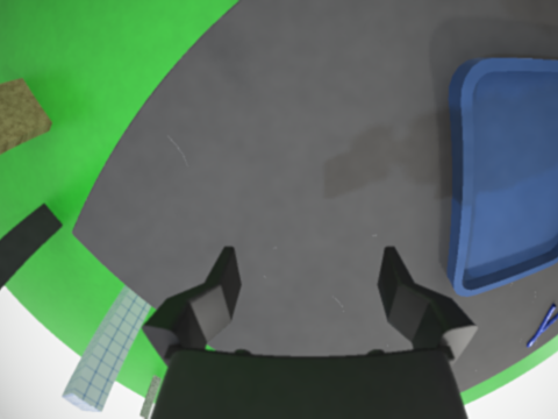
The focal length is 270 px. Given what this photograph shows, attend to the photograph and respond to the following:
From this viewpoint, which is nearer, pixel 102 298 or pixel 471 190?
pixel 471 190

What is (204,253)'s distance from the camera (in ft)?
0.626

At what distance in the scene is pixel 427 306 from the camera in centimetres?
7.5

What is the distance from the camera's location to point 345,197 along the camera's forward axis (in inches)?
6.19

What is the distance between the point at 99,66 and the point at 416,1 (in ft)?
4.574

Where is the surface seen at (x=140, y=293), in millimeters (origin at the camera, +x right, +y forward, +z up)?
(-135, 228, -80)

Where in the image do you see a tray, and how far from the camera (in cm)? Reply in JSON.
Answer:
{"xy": [517, 167], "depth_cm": 12.7}

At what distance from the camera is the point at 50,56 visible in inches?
36.47

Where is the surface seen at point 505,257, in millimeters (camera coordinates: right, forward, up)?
(185, 163, -41)

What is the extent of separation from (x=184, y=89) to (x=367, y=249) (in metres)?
0.154

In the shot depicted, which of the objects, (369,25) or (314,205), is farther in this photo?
(314,205)

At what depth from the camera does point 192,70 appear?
130 mm

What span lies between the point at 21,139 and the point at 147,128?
5.004 feet

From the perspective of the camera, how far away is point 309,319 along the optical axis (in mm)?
216

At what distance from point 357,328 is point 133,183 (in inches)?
8.58

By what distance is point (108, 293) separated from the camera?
5.755 ft

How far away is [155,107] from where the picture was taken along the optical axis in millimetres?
142
